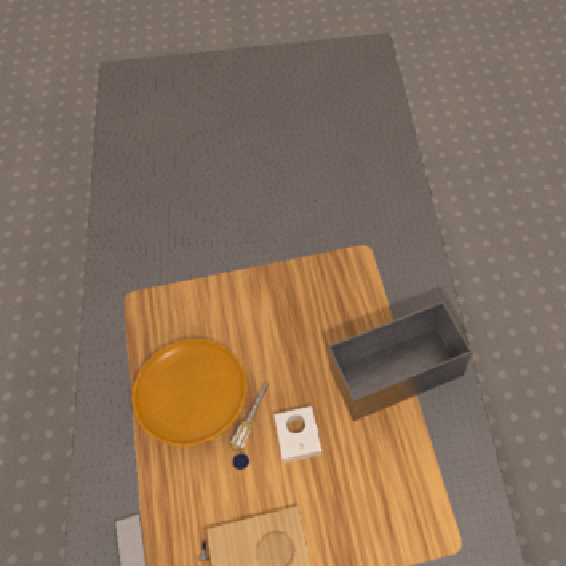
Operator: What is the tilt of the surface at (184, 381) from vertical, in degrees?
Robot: 90°
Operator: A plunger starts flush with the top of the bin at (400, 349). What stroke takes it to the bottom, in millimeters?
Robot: 76 mm
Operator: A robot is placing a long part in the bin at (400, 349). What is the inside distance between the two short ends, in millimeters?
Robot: 163 mm
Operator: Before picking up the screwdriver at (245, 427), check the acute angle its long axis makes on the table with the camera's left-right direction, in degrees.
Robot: 65°
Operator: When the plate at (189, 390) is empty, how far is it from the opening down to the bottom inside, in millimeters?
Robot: 13 mm
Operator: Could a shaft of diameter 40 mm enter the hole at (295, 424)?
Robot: No
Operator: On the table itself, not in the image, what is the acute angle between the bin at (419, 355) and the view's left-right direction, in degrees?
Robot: 21°
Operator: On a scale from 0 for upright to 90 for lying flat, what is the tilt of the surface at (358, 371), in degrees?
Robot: 90°
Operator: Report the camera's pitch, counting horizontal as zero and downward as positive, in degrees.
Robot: 59°
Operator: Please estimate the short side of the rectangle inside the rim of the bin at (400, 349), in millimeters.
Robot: 77 mm
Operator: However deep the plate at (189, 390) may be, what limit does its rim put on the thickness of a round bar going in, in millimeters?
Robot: 147 mm
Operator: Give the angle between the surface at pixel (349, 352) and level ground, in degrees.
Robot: 90°
